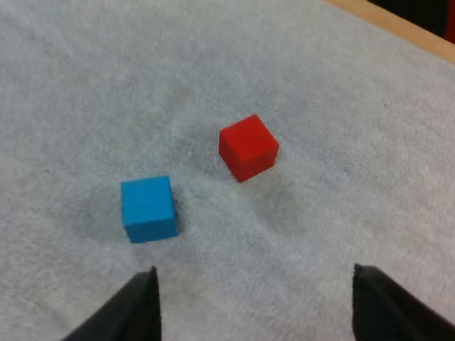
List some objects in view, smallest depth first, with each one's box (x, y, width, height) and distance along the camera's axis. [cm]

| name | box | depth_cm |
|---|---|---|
| blue cube | [121, 176, 57, 67] | 33.0 |
| red cube | [219, 114, 60, 68] | 36.5 |

